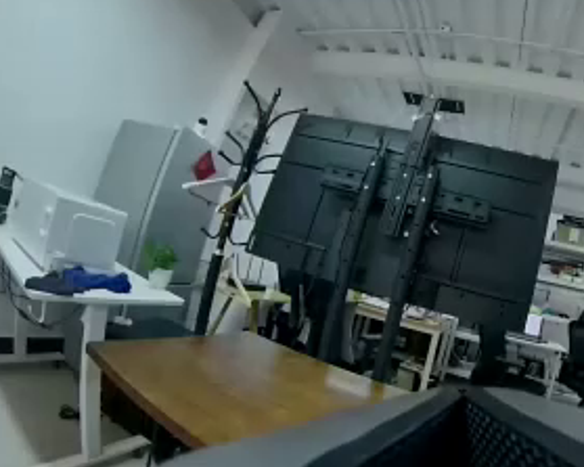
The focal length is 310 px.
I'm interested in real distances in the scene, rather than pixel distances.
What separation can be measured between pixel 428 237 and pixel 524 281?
0.388 metres

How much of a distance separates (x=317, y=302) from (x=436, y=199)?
1.277 meters

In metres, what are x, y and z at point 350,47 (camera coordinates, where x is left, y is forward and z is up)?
(-0.408, 2.678, 1.701)

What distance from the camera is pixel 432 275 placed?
3.402 ft

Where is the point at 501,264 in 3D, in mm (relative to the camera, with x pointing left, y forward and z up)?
(-697, 914, -117)

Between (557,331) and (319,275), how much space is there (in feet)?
10.080

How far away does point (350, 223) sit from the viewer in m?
1.112

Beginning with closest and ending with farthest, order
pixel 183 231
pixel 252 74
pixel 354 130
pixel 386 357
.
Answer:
pixel 386 357, pixel 354 130, pixel 183 231, pixel 252 74

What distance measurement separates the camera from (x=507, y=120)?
2.446 metres

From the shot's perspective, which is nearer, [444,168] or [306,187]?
[444,168]

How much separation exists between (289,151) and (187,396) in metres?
1.091

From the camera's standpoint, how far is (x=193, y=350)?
956 millimetres

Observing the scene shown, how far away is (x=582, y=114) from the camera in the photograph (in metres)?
1.737

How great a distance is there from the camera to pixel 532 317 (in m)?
2.401

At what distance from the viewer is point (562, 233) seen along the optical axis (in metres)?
2.469

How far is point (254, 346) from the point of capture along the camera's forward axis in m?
1.120

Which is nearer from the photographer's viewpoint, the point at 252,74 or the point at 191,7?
the point at 191,7

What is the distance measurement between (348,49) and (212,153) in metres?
1.679

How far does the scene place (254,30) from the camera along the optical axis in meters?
2.645

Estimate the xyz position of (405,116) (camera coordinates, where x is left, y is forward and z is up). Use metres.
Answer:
(-1.165, 3.259, 1.328)

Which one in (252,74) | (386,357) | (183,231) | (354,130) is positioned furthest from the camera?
(252,74)

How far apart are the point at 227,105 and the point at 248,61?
41.0cm

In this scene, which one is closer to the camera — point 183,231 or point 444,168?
point 444,168
